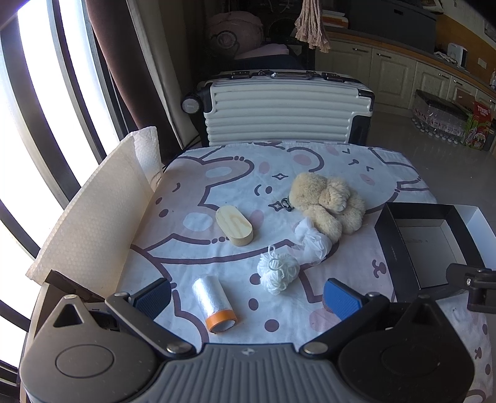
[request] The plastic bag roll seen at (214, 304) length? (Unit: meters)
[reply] 0.087 m
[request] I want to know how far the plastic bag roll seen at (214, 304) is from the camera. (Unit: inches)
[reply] 12.2 in
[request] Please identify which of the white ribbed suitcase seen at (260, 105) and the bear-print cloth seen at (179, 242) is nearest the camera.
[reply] the bear-print cloth
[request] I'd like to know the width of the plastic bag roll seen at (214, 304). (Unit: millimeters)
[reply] 41 mm
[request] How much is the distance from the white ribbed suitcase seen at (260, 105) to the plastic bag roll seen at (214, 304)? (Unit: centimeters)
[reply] 50.5 cm
